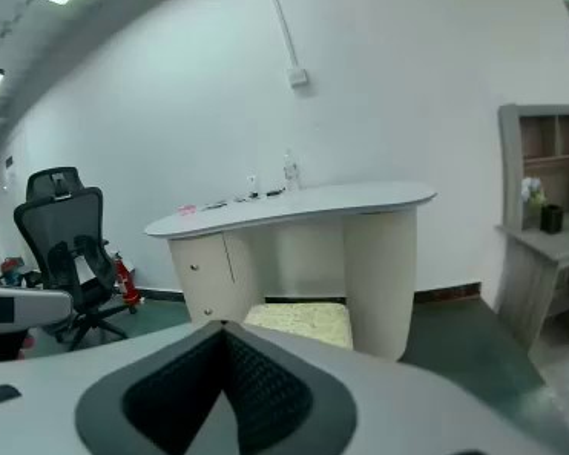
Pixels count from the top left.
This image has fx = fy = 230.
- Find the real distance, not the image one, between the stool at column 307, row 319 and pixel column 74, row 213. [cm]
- about 124.0 cm
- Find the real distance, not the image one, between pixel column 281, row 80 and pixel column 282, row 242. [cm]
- about 86.3 cm
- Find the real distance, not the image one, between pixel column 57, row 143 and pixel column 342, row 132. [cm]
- about 234.1 cm
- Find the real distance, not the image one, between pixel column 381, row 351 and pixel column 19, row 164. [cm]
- about 375.8 cm
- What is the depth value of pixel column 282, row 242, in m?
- about 1.313 m
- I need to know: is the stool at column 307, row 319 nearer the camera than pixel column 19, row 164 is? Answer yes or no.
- yes
